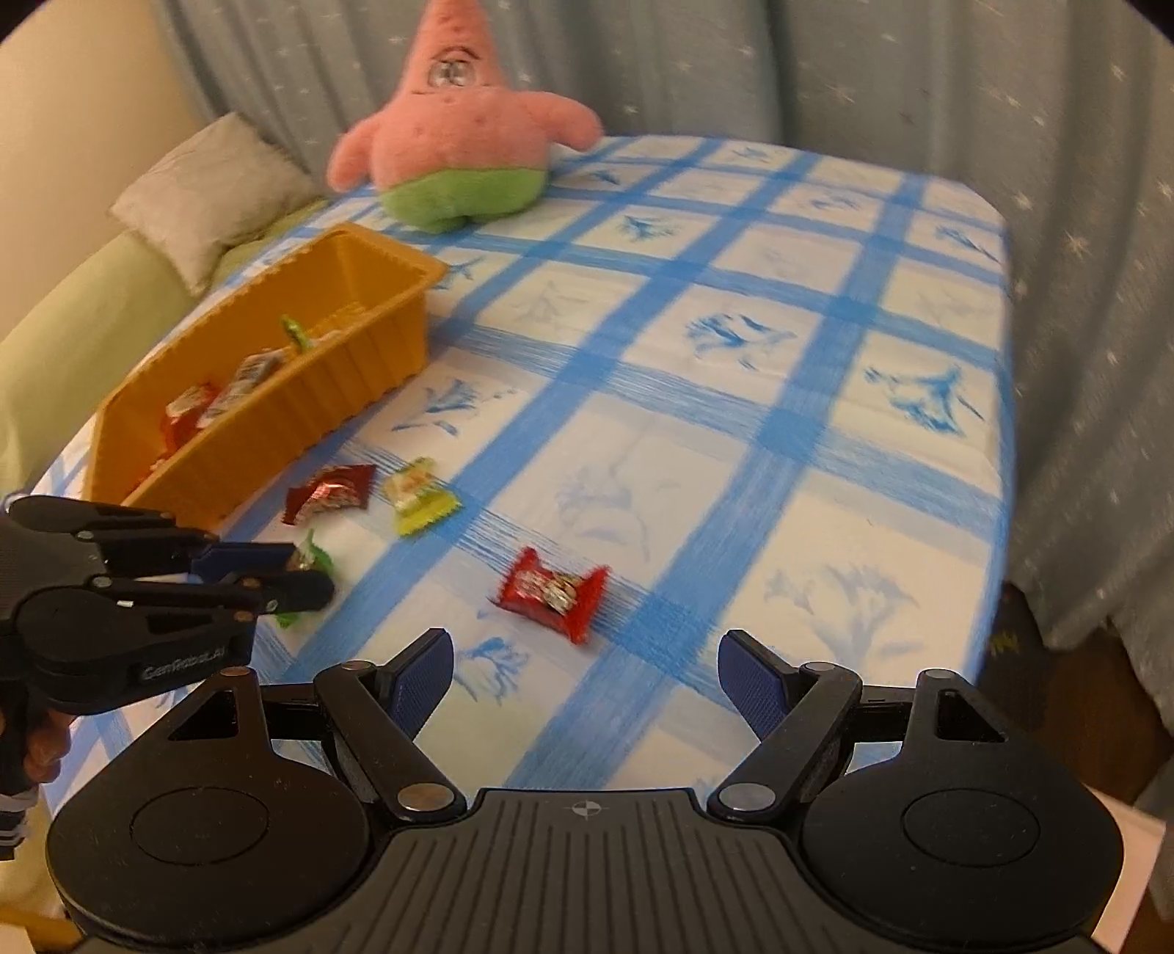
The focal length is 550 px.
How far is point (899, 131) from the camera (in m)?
0.439
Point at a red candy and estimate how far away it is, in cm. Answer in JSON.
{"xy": [560, 601], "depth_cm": 19.5}
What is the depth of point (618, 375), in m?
0.288
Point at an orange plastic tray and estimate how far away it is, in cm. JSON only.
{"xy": [352, 279], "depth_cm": 40.3}
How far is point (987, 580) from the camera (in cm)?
17.6
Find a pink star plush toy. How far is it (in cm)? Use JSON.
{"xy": [458, 147], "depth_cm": 37.2}
